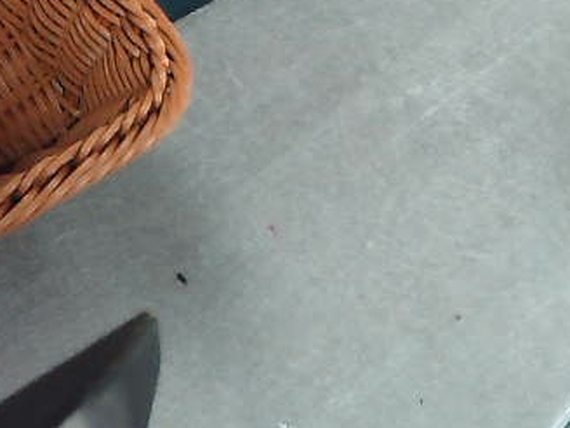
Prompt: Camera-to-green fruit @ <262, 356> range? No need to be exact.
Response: Not visible

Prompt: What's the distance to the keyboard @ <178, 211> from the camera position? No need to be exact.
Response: Not in view

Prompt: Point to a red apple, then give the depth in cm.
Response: No red apple visible

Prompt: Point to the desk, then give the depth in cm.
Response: <473, 124>, 38 cm

